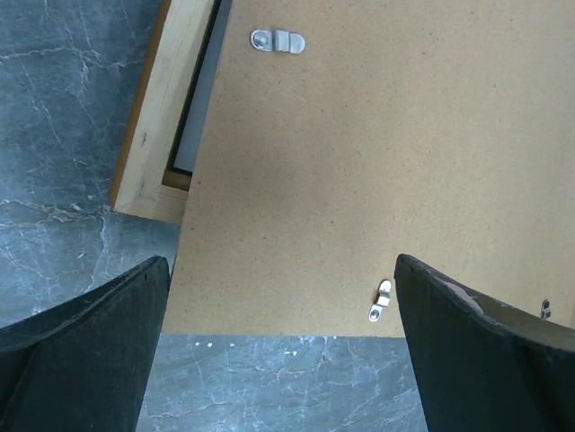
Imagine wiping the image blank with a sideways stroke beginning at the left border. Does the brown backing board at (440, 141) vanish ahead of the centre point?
no
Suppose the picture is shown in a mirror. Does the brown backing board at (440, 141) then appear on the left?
yes
